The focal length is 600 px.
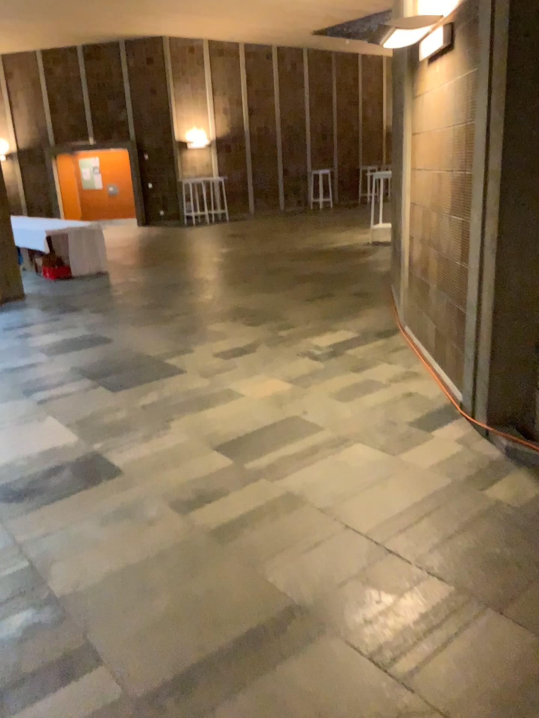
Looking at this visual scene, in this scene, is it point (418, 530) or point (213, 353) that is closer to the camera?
point (418, 530)

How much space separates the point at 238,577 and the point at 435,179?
2.82m

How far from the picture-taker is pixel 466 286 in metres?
3.25

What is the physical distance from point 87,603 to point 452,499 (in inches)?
59.9

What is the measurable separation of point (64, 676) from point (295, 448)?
1.59m

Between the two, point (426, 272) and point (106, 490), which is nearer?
point (106, 490)

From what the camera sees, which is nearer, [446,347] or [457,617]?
[457,617]

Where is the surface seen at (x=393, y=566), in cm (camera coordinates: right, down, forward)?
(45, 78, 219)

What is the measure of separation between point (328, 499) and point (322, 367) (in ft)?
5.62

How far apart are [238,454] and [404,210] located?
8.60 feet

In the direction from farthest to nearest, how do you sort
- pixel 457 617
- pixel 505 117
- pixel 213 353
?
pixel 213 353, pixel 505 117, pixel 457 617

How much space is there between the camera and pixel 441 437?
3158 mm

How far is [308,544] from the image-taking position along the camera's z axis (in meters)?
2.34

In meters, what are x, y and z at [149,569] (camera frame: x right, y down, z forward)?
(-0.44, 0.81, 2.24)

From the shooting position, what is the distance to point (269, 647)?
1.85 metres

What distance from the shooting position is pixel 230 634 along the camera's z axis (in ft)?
6.27

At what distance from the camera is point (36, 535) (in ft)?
8.18

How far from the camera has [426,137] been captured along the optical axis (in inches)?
158

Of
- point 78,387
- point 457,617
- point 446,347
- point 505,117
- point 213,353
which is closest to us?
point 457,617

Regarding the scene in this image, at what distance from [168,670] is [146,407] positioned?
2110mm

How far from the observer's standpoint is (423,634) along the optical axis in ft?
6.13

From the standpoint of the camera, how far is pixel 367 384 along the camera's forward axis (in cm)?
394

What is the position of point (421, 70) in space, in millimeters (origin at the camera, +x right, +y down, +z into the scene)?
(1021, -1880, 4023)
